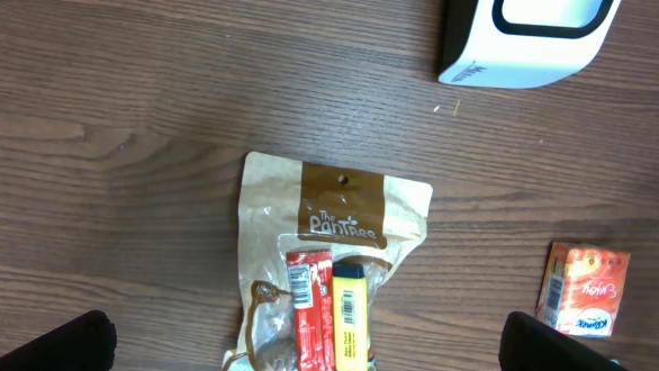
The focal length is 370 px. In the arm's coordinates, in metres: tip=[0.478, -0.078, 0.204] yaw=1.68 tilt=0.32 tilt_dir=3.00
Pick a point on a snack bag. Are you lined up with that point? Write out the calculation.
Snack bag: at (348, 213)
Where the gripper would land: (279, 214)
Gap right in the picture ~ 0.052 m
Gap up in the picture ~ -0.002 m
Picture right, in the arm's axes = (cos(yaw), sin(yaw)) = (cos(1.68), sin(1.68)) = (-0.109, 0.994)
Picture up, in the arm's axes = (-sin(yaw), cos(yaw)) = (-0.994, -0.109)
Move = gap right * picture right + gap up * picture up = 0.052 * (-0.109, 0.994) + (-0.002) * (-0.994, -0.109) = (-0.004, 0.052) m
Goal = tip + move = (0.478, -0.078) + (-0.004, 0.052) = (0.474, -0.026) m
Length of the move = sqrt((-0.004)**2 + 0.052**2) = 0.052 m
Lined up (within 0.02 m)? 0.052 >= 0.02, so no
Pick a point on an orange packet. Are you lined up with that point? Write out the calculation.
Orange packet: at (583, 286)
Where the gripper would land: (279, 214)
Gap right in the picture ~ 0.248 m
Gap up in the picture ~ -0.062 m
Picture right, in the arm's axes = (cos(yaw), sin(yaw)) = (cos(1.68), sin(1.68)) = (-0.109, 0.994)
Picture up, in the arm's axes = (-sin(yaw), cos(yaw)) = (-0.994, -0.109)
Move = gap right * picture right + gap up * picture up = 0.248 * (-0.109, 0.994) + (-0.062) * (-0.994, -0.109) = (0.035, 0.253) m
Goal = tip + move = (0.478, -0.078) + (0.035, 0.253) = (0.513, 0.175) m
Length of the move = sqrt(0.035**2 + 0.253**2) = 0.255 m
Lined up (within 0.02 m)? 0.255 >= 0.02, so no
